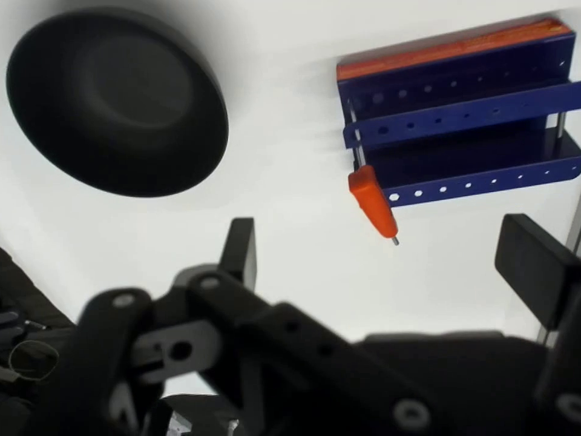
Calculate the distance from the spot at pixel column 375, row 105 to the blue rack at column 481, row 112. about 78 mm
Of the blue rack at column 481, row 112 and the spot at pixel column 318, row 221, which is a longer way from the camera? the spot at pixel column 318, row 221
How far away does the spot at pixel column 55, row 232 sit from the point where this was shot? about 501 mm
Compute the norm of the vector from the spot at pixel column 318, row 221 to the spot at pixel column 243, row 382. about 358 mm
Where along the depth axis is the spot at pixel column 452, row 408, counting from the camera? about 74 mm
Is the camera closer to the spot at pixel column 375, row 105 than to the spot at pixel column 243, row 382? Answer yes or no. no
When you look at this picture and think about how far things are from the camera, which would you say is nearer, the spot at pixel column 569, row 100 or the spot at pixel column 294, row 211? the spot at pixel column 569, row 100
How distant is the spot at pixel column 294, row 211 from the spot at pixel column 569, row 100? about 253 mm
